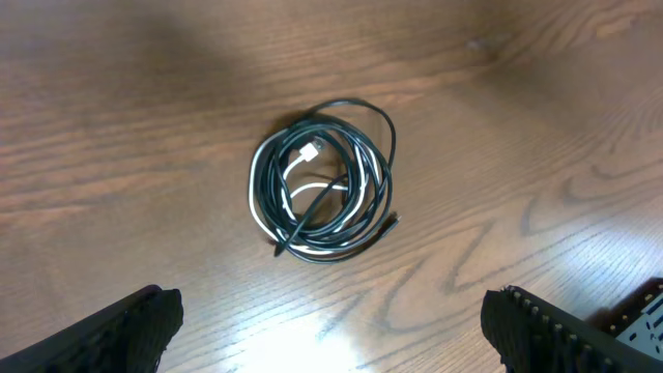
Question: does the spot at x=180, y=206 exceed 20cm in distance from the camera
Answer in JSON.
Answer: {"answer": true}

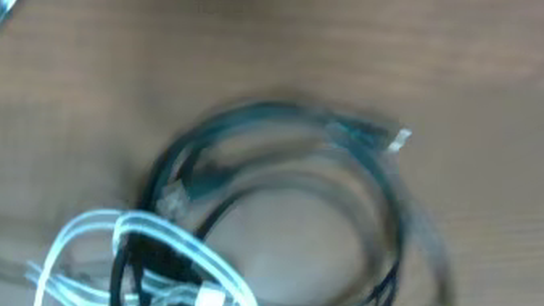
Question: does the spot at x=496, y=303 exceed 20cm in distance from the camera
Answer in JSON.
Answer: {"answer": true}

